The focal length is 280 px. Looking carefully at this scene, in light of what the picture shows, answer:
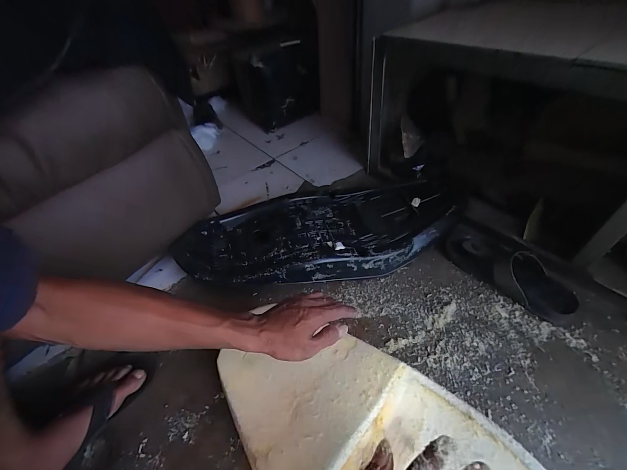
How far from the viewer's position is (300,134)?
114.5 cm

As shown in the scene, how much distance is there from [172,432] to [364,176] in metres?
0.815

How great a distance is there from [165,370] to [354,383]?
0.386 metres

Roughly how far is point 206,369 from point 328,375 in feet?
0.895

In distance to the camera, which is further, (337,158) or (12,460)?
(337,158)

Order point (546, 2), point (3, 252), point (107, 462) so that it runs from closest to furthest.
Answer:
point (3, 252), point (107, 462), point (546, 2)

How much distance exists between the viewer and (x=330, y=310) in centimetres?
39.7

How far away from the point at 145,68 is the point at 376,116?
23.93 inches

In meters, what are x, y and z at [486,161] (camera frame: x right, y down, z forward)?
(0.430, -0.184, 0.694)

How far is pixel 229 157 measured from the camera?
107.8 centimetres

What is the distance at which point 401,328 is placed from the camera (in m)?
0.572

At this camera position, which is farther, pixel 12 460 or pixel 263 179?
pixel 263 179

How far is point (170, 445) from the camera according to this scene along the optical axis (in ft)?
1.558

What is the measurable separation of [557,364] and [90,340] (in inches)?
28.49

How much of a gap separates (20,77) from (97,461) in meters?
0.612

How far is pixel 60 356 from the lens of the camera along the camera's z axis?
60.1 centimetres

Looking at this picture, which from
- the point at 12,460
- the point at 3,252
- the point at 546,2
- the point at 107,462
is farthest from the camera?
the point at 546,2

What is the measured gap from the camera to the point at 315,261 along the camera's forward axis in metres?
0.605

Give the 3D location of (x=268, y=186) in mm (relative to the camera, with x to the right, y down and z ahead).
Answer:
(-151, -164, 938)

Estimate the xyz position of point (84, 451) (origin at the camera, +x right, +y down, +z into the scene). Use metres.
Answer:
(-0.395, 0.373, 0.481)

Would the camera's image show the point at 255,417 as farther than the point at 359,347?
No

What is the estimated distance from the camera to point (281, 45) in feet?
3.413

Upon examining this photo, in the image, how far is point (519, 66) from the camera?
1.800 ft
